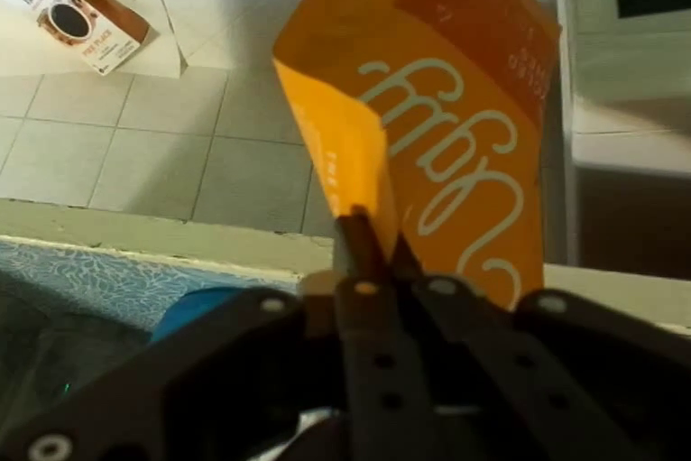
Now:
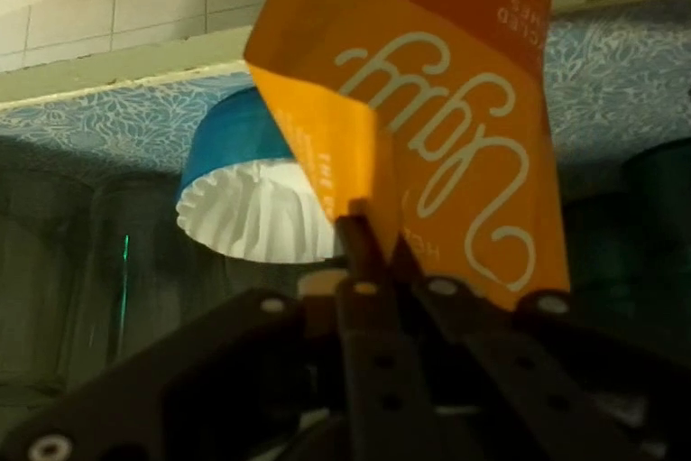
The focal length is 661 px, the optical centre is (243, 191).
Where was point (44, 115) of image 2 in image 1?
[16, 251]
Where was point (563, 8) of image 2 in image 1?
hidden
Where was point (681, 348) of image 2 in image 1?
on the gripper
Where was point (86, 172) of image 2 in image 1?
[43, 303]
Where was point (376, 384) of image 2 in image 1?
on the gripper
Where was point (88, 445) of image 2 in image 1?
on the gripper
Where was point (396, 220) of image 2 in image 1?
on the gripper
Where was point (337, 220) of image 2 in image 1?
on the gripper
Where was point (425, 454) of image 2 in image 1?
on the gripper
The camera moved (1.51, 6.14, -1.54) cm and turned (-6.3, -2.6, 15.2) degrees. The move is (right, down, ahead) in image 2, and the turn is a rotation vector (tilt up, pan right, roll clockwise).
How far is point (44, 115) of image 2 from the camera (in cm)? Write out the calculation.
In image 1: (16, 251)
Lens distortion: small
Without the rotation = (16, 251) rotated by (6.3, 2.6, -15.2) degrees = (64, 231)
Shift in y = 231 - 115 = 116 px
Pixels from centre = 231 - 191 = 40 px
Depth = (focal length * move down - pixels from centre * move ahead) / shift = (661 * 6.14 - 40 * (-1.54)) / 116 = (4058.54 - (-61.6)) / 116 = 4120.14 / 116 = 35.5 cm
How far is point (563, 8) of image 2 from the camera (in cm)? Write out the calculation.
In image 1: hidden, so can't triangulate
Depth: about 28.5 cm
